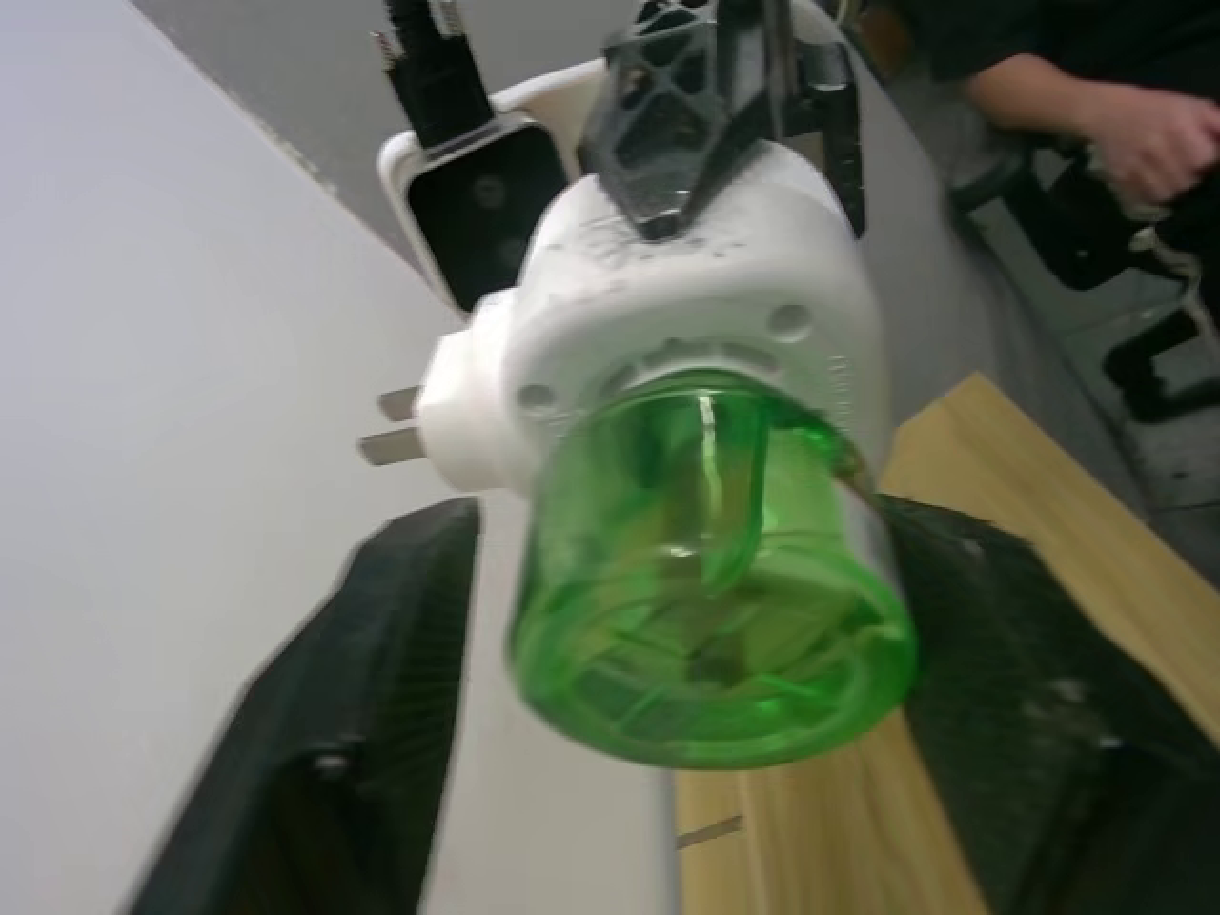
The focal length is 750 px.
To grasp the attached green bottle at (711, 582), the gripper must open about 0.037 m.
The camera sees the attached green bottle at (711, 582) at a depth of 0.073 m.
